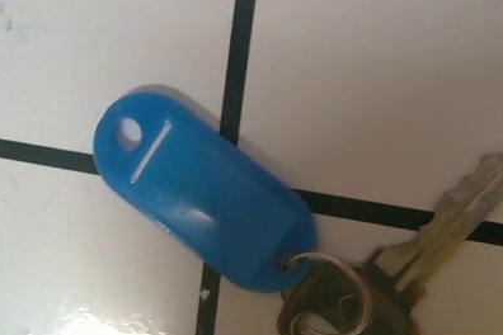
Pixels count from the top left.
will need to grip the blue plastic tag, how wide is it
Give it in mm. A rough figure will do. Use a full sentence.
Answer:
Width-wise, the blue plastic tag comes in at 20 millimetres.
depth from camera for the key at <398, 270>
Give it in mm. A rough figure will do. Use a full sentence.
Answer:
The picture puts the key at <398, 270> at a depth of 91 millimetres.
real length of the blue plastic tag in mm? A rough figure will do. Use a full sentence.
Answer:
The physical length of the blue plastic tag comes to roughly 44 millimetres.
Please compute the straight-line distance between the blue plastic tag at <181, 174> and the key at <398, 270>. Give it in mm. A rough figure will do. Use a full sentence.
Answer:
The direct distance between the blue plastic tag at <181, 174> and the key at <398, 270> works out to 43 millimetres.
